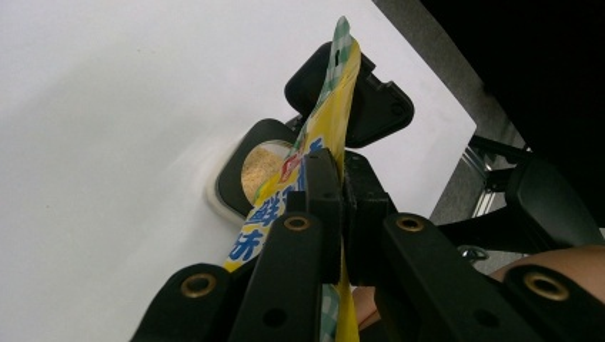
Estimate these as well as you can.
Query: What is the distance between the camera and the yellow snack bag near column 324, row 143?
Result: 5.1 inches
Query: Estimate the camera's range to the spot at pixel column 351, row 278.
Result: 3.5 inches
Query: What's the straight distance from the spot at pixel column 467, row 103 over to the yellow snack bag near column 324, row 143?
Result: 60.2 inches
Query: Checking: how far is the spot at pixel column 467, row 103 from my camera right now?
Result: 56.2 inches
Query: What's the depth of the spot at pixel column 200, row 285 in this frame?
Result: 2.4 inches
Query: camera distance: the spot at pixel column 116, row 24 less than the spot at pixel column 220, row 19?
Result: Yes
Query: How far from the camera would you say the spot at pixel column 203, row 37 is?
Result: 11.8 inches
